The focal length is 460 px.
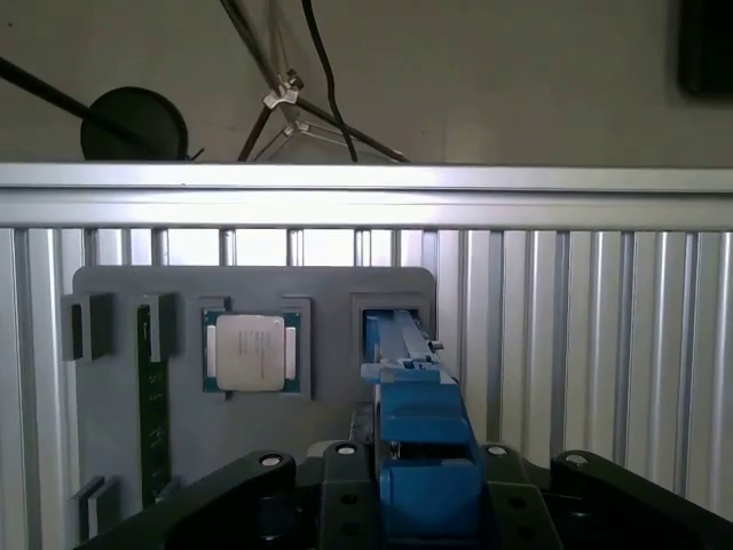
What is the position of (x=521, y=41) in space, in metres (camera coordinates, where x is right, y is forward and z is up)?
(0.372, 1.074, 0.572)

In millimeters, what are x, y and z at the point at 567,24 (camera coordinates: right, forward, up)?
(485, 1079, 617)

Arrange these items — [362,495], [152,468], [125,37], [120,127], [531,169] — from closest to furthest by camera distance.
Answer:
1. [362,495]
2. [152,468]
3. [531,169]
4. [120,127]
5. [125,37]

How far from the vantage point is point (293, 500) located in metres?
0.101

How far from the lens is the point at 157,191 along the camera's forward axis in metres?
0.262

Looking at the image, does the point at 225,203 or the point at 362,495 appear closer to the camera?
the point at 362,495

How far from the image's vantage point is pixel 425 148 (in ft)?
3.497

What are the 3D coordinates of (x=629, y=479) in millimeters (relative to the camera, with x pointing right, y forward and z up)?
(58, 99, -44)

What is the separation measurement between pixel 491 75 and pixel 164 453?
1.087 m

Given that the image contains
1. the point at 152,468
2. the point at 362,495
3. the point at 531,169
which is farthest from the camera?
the point at 531,169

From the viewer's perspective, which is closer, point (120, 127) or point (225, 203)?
point (225, 203)

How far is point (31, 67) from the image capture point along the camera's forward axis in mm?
1021

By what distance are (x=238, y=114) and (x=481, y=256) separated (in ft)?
3.037

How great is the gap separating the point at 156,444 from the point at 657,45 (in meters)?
1.349

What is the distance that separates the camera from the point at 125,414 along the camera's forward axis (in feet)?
0.844

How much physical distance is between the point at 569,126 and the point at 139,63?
1018mm

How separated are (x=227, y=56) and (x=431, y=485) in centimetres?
114.6

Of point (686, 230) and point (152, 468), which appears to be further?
point (686, 230)

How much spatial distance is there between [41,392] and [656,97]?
132.0cm

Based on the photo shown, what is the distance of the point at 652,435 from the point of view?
0.281 meters

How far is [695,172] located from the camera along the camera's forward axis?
10.97 inches

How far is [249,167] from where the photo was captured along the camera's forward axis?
0.262 metres

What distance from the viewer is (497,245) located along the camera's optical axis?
0.275m
